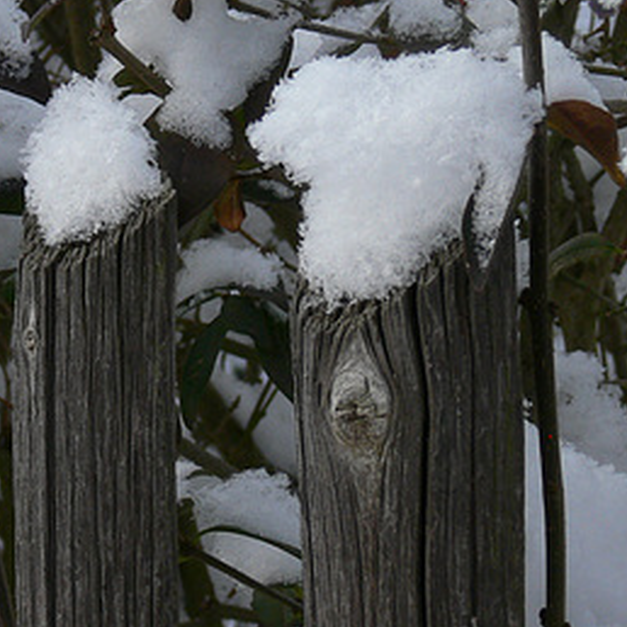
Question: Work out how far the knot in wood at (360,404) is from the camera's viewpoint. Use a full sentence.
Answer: The knot in wood at (360,404) has a depth from the camera of 73cm.

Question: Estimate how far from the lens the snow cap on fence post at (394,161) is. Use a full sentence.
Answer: Measured from the camera, the snow cap on fence post at (394,161) is 72cm away.

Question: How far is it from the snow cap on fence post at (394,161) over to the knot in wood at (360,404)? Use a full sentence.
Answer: The actual distance between the snow cap on fence post at (394,161) and the knot in wood at (360,404) is close to 7cm.

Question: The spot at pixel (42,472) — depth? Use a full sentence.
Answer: The depth of the spot at pixel (42,472) is 78cm.

